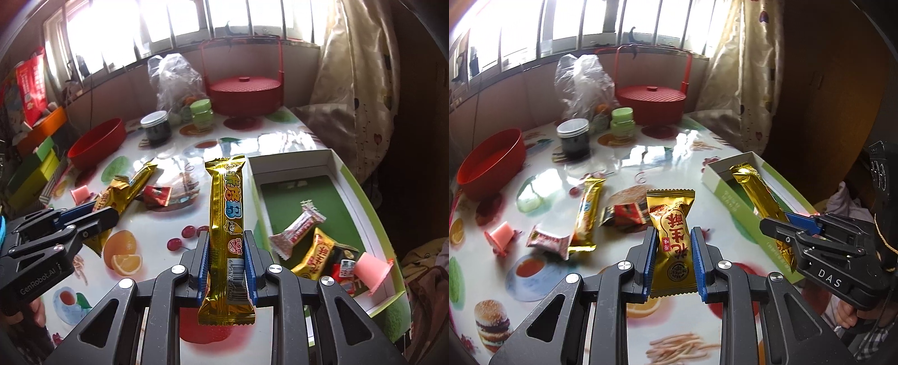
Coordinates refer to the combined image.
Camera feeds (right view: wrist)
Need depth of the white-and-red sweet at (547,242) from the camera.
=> 6.5 inches
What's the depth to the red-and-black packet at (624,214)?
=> 8.7 inches
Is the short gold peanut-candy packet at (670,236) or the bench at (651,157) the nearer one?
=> The short gold peanut-candy packet
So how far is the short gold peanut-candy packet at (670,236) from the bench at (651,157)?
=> 10.1 inches
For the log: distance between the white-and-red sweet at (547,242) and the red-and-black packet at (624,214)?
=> 4.5 inches
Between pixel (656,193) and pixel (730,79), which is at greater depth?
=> Pixel (730,79)
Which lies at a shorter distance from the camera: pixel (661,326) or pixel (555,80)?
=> Pixel (661,326)
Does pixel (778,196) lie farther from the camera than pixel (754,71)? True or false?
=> False
